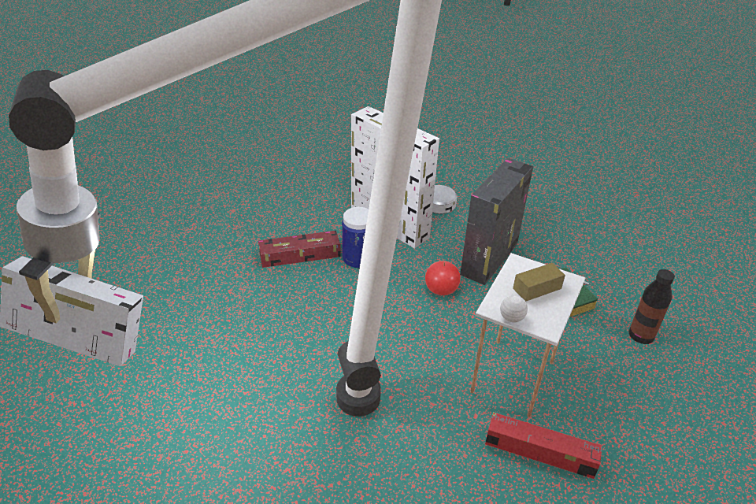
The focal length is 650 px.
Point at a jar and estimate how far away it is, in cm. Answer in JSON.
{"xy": [353, 235], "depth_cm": 138.5}
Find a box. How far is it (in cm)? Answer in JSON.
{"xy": [539, 281], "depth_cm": 106.2}
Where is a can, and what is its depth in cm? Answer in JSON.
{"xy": [443, 199], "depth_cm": 160.3}
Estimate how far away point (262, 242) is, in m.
1.450
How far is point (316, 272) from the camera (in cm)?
143.4
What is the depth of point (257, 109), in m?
2.015
